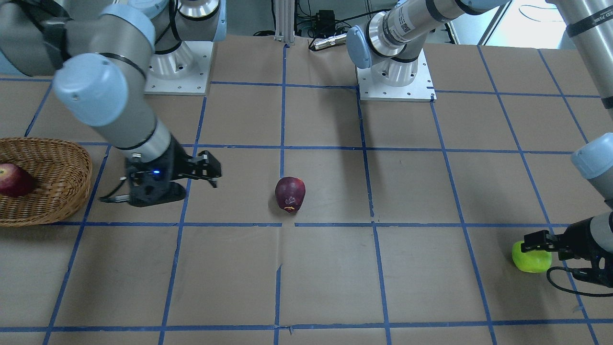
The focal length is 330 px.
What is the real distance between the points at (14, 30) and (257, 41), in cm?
82.6
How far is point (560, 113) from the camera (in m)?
1.090
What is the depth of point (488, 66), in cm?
118.0
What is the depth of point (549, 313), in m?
0.774
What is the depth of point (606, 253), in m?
0.597
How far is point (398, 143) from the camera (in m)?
0.995
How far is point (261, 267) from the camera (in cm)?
79.8
